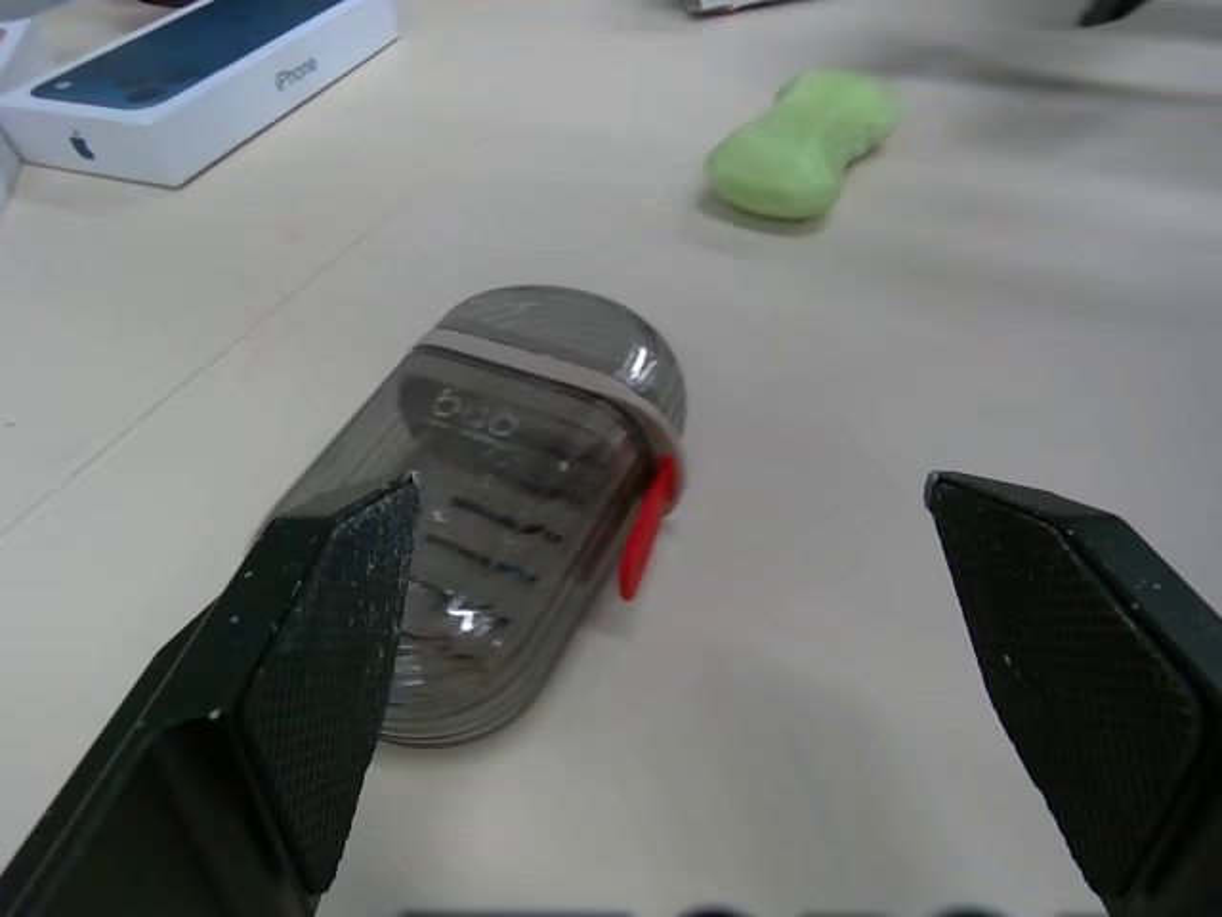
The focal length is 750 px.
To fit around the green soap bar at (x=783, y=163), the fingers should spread 39 millimeters.
